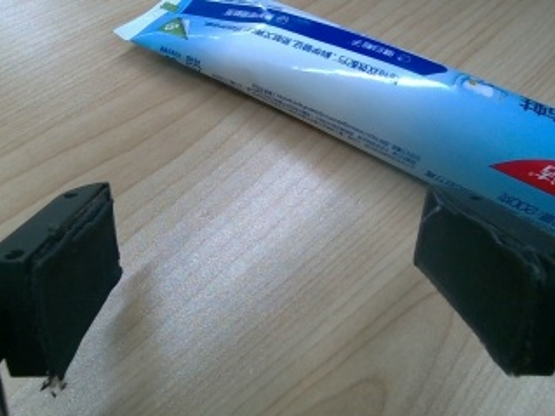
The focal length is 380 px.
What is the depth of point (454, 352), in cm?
11.7
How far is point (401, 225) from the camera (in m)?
0.136
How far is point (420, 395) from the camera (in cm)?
11.0
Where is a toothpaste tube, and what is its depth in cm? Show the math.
Pixel: (470, 134)
Endpoints: (360, 146), (401, 51)
Span in pixels = √((401 - 360)² + (146 - 51)²) = 103 px
Actual span ≈ 3.4 cm
Distance = focal length × actual span / span in pixels = 380 × 3.4 / 103 = 12.5 cm
